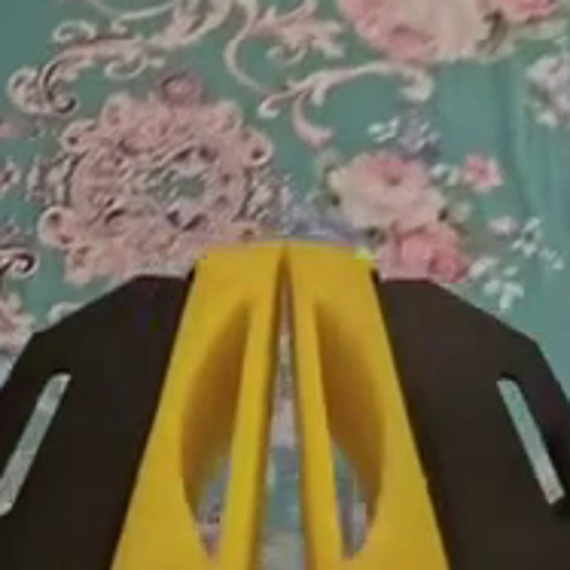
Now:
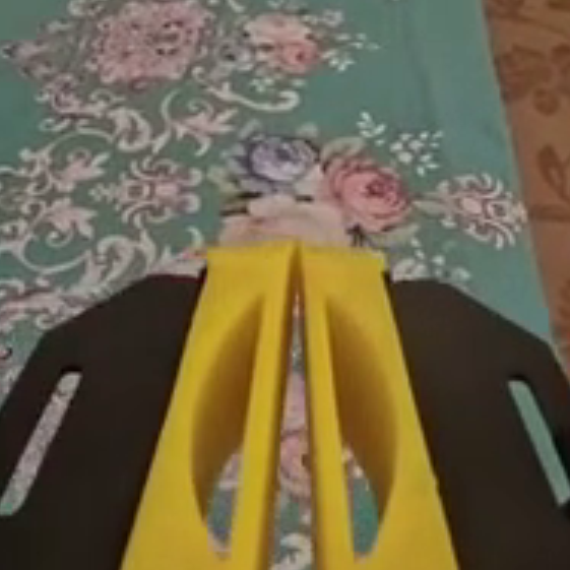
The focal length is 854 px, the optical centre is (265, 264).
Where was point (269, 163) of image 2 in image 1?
out of view
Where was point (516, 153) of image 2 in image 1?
out of view
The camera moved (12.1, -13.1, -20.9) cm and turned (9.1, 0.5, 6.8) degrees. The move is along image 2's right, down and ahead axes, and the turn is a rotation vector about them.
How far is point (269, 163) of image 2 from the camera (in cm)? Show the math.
Same point in image 1: out of view, so can't triangulate
Estimated depth ≈ 142.7 cm
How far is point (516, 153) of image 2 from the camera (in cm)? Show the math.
Same point in image 1: out of view, so can't triangulate
Estimated depth ≈ 145.8 cm
